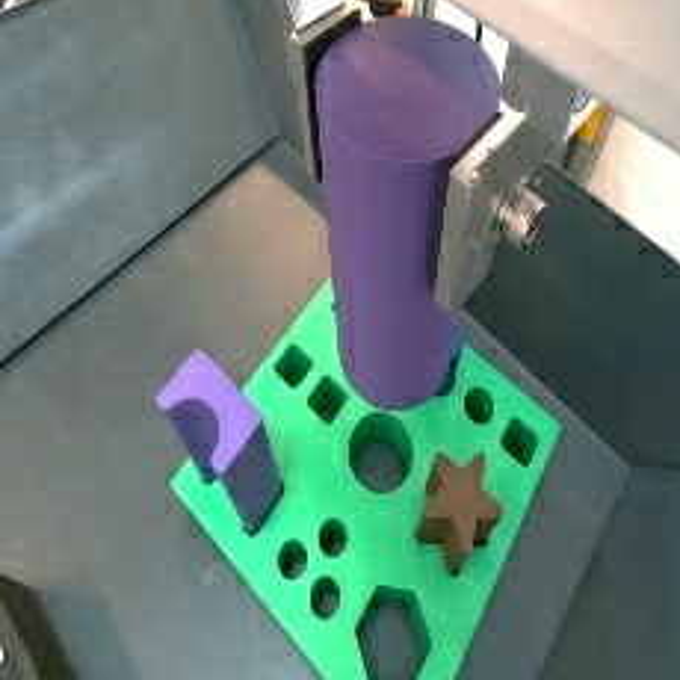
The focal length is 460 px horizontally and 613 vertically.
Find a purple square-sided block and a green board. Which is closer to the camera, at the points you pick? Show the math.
Purple square-sided block: pixel (226, 433), depth ~ 27.4 cm
Green board: pixel (320, 554), depth ~ 34.2 cm
Comparison: 27.4 < 34.2
Answer: purple square-sided block
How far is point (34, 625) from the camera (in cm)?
33.5
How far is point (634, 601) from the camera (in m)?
0.349
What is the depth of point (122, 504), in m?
0.401
